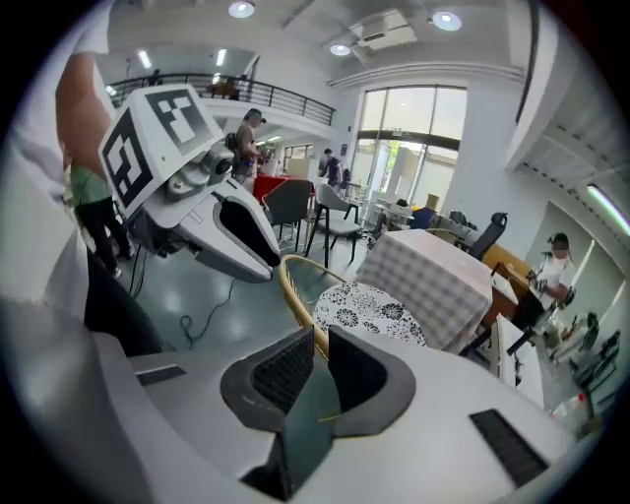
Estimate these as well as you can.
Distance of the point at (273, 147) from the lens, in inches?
222.1 inches.
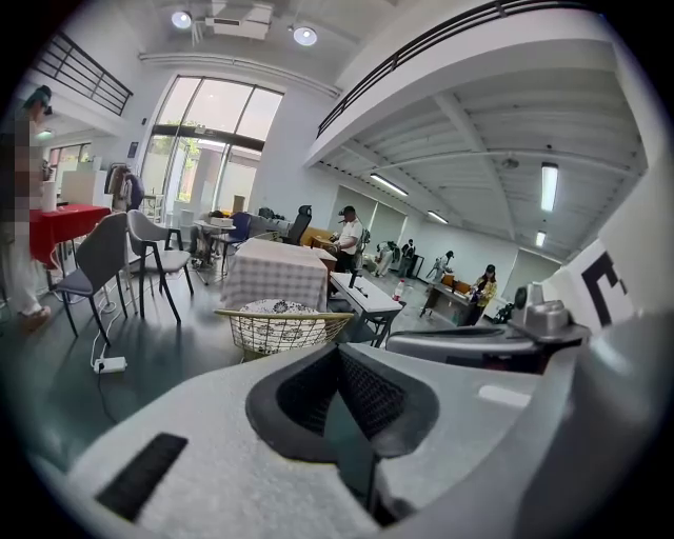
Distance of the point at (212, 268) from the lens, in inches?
75.3 inches.
